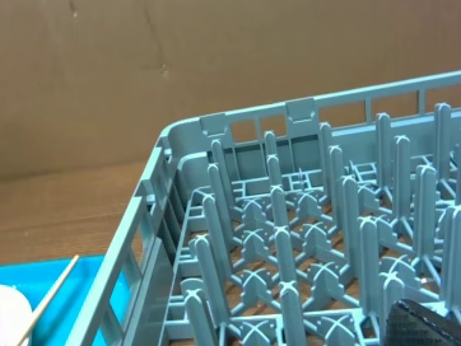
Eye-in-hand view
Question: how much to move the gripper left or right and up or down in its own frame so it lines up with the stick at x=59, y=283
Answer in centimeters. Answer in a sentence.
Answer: In the end effector's frame, pointing the fingers straight at the stick at x=59, y=283 calls for a shift of 11.8 cm left and 17.8 cm down.

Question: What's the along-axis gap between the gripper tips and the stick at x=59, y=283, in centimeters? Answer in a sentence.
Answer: The forward distance from the fingertips along the gripper's pointing direction to the stick at x=59, y=283 is 22.4 cm.

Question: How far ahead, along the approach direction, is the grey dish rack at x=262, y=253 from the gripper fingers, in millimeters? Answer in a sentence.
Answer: Measured along the approach axis, the fingertips are short of the grey dish rack at x=262, y=253 by 231 mm.

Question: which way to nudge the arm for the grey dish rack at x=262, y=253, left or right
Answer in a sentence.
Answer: Compared with the jaws, the grey dish rack at x=262, y=253 is off to the right.

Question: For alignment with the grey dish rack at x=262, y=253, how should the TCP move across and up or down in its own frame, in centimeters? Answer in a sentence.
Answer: To center the grey dish rack at x=262, y=253 on the tool axis, the gripper moves 6.5 cm right and 14.9 cm down.

